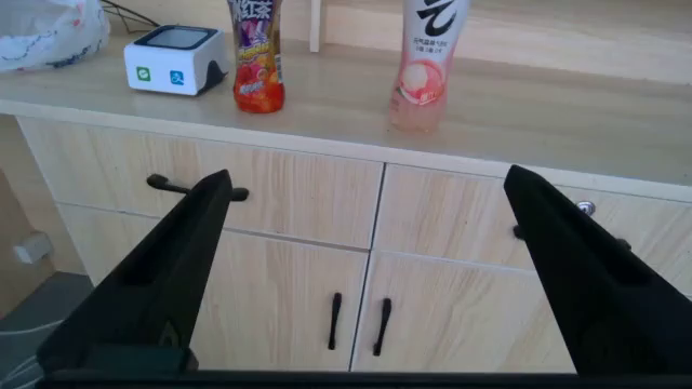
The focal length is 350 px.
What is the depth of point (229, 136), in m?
0.397
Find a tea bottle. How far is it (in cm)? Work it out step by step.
Pixel: (256, 56)
Edges: (234, 57), (279, 55)
Size in the image = √((279 − 234)² + (57 − 55)²) = 45 px
True size ≈ 5.0 cm
Depth = focal length × true size ÷ size in the image = 350 × 5.0 ÷ 45 = 38.9 cm
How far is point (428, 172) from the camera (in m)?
0.398
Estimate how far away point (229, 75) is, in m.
0.547
